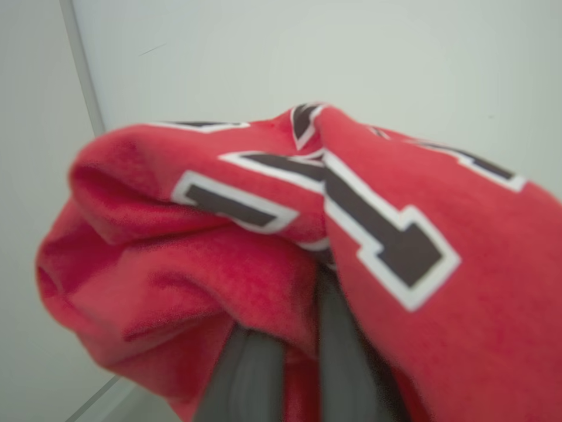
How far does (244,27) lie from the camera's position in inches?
20.58

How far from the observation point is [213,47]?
556mm

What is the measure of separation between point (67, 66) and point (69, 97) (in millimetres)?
72

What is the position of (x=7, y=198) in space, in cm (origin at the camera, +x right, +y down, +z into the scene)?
(-52.7, -2.3, 55.5)

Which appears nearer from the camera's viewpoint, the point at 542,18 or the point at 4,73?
the point at 542,18

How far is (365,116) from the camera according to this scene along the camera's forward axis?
49.6 cm

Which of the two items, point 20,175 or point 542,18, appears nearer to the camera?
point 542,18

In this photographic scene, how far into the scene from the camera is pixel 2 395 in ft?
1.722

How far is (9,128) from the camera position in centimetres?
56.0

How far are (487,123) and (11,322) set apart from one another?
0.918 metres

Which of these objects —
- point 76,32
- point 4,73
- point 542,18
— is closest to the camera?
point 542,18

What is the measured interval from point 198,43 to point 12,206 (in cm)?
48.5

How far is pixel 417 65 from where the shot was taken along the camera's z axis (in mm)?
443

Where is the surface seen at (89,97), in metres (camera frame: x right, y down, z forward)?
(-0.461, -0.276, 0.696)

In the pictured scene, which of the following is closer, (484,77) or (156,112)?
(484,77)

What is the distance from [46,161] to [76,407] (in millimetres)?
552

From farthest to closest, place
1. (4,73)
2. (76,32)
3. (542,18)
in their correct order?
(76,32)
(4,73)
(542,18)

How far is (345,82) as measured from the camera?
49.1 cm

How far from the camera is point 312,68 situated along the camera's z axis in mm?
504

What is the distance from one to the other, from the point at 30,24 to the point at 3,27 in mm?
60

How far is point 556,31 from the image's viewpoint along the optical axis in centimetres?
36.6

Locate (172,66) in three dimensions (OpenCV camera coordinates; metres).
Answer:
(-0.224, -0.302, 0.602)

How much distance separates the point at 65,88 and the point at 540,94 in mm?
919
